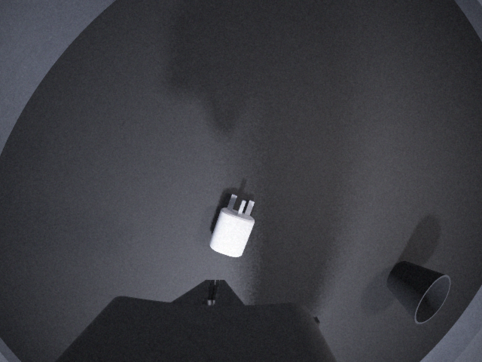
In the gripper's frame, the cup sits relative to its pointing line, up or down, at 0.08 m down.
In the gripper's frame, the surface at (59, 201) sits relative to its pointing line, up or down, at 0.03 m up.
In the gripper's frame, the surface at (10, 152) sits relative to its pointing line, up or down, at 0.12 m up.
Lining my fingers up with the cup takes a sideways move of 0.27 m to the right.
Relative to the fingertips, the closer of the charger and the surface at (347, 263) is the charger.
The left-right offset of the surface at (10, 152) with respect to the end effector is 0.41 m to the left.
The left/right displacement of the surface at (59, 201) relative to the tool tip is 0.26 m to the left.
